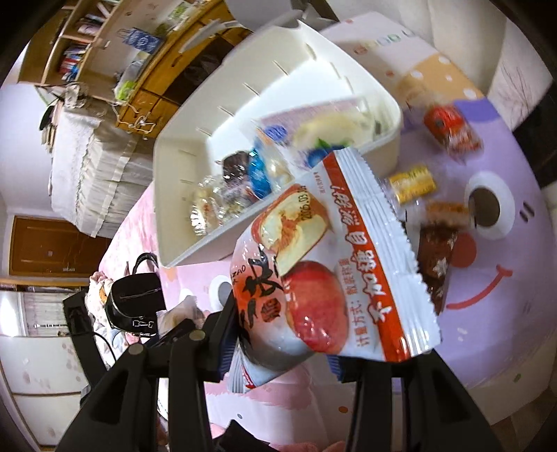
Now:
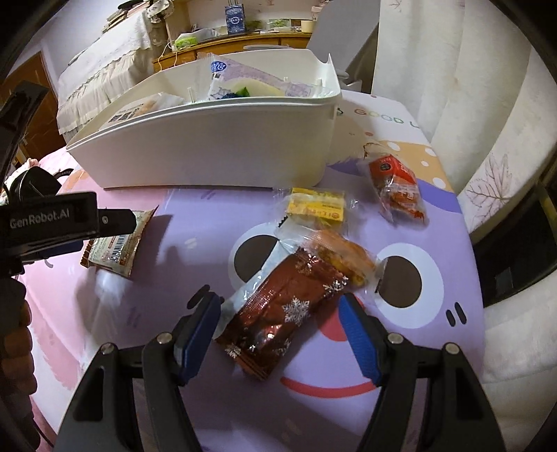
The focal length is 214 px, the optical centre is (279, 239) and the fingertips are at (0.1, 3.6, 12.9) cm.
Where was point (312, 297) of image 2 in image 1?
[445, 253]
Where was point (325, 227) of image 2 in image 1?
[427, 199]
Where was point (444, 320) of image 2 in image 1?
[520, 221]
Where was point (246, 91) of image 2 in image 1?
[321, 140]
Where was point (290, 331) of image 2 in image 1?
[443, 280]
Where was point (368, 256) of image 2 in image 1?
[463, 208]
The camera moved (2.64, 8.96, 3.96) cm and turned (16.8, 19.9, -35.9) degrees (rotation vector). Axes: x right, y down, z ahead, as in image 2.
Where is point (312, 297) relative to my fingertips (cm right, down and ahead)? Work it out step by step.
Match in image 1: (445, 253)
Lens distortion: too large to triangulate
Estimated depth: about 12.0 cm
Right of the camera: about 1.9 cm
Down from the camera: about 3.4 cm
From the fingertips = (right, down, depth) - fingertips = (1.9, 3.4, 12.0) - (0.1, 3.6, 12.9) = (1.8, -0.2, -0.9) cm
Would the fingertips close on that exact spot? yes
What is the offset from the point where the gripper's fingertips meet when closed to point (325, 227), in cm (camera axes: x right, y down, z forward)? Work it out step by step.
Match in image 1: (427, 199)
Lens distortion: too large to triangulate
Estimated depth: about 14.8 cm
Right of the camera = (x - centre x) * depth / focal length = (325 - 279) * 14.8 / 214 = 3.2 cm
Down from the camera = (y - centre y) * depth / focal length = (227 - 239) * 14.8 / 214 = -0.8 cm
From the fingertips = (right, down, depth) - fingertips = (3.2, -0.8, 14.8) - (0.1, 3.6, 12.9) = (3.1, -4.4, 1.9) cm
Would the fingertips close on that exact spot? no
